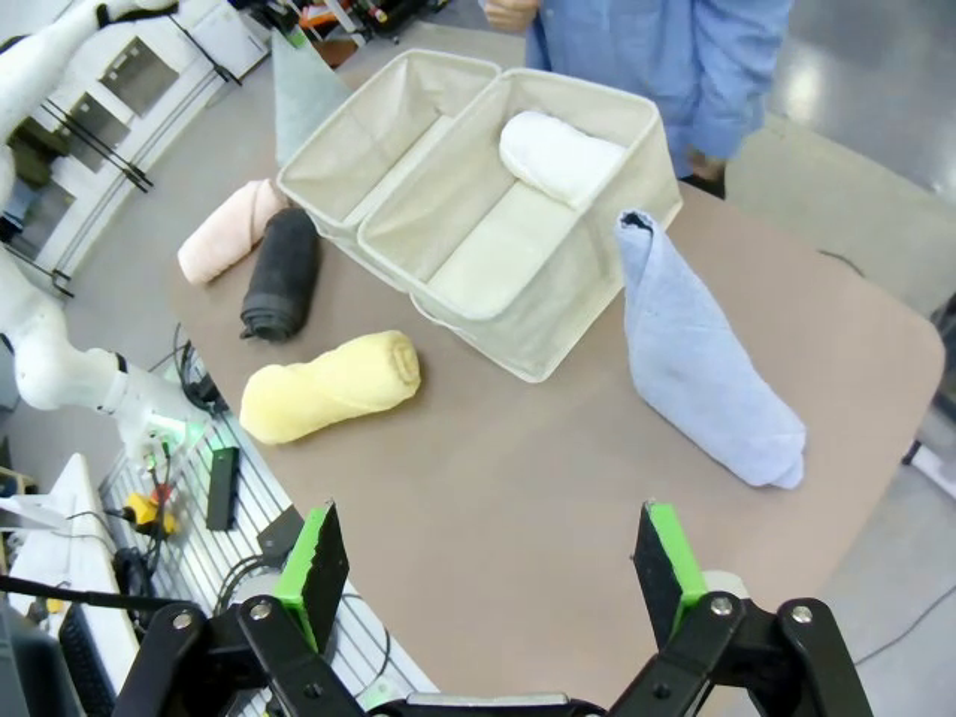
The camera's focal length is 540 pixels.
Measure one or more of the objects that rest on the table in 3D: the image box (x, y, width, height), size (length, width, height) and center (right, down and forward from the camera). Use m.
- blue towel: [615, 211, 192, 277], [0.208, 0.080, 0.183], [0.184, 0.016, 0.402] m
- yellow rolled towel: [240, 332, 180, 113], [0.228, 0.076, 0.077], [-0.171, 0.045, 0.615] m

